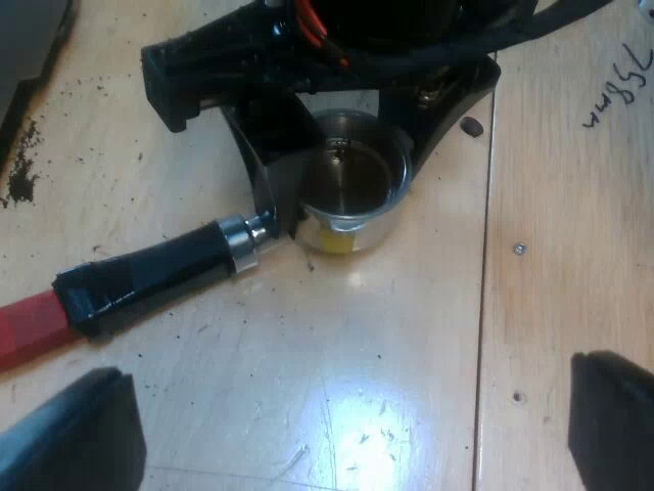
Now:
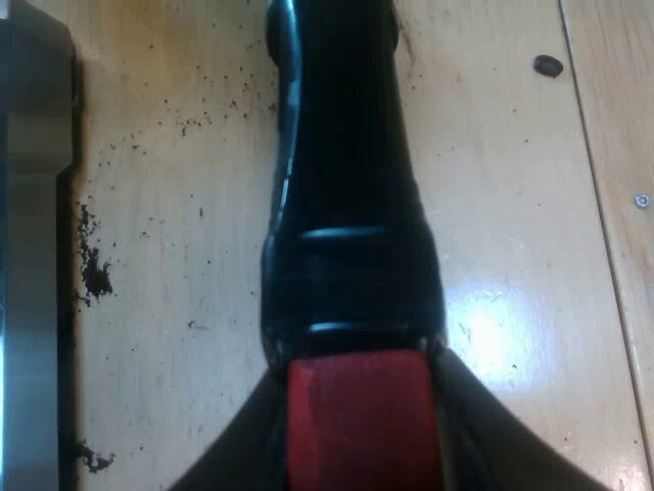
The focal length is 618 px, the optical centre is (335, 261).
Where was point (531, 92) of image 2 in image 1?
[453, 143]
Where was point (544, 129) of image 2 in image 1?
[455, 173]
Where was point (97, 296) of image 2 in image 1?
[16, 200]
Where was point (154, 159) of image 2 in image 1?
[114, 102]
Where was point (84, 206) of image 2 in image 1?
[34, 122]
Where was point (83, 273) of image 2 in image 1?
[10, 178]
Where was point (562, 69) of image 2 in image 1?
[482, 132]
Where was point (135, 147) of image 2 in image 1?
[99, 88]
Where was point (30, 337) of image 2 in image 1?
out of view
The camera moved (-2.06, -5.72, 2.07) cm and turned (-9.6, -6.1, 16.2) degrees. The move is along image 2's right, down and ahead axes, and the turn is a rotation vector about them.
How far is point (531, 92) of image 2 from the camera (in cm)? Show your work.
Same point in image 1: (453, 143)
Lens distortion: small
With the camera's turn undone = (453, 143) rotated by (9.6, 6.1, -16.2) degrees = (474, -13)
Shift in y = -13 - 92 = -105 px
Pixels from centre = -13 - 261 = -274 px
Depth = (focal length × move down - pixels from centre × move ahead) / shift = (618 × (-5.72) - (-274) × 2.07) / (-105) = (-3534.96 - (-567.18)) / (-105) = -2967.78 / (-105) = 28.3 cm
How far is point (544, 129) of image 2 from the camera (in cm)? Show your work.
Same point in image 1: (455, 173)
Lens distortion: small
With the camera's turn undone = (455, 173) rotated by (9.6, 6.1, -16.2) degrees = (484, 19)
Shift in y = 19 - 129 = -110 px
Pixels from centre = 19 - 261 = -242 px
Depth = (focal length × move down - pixels from centre × move ahead) / shift = (618 × (-5.72) - (-242) × 2.07) / (-110) = (-3534.96 - (-500.94)) / (-110) = -3034.02 / (-110) = 27.6 cm
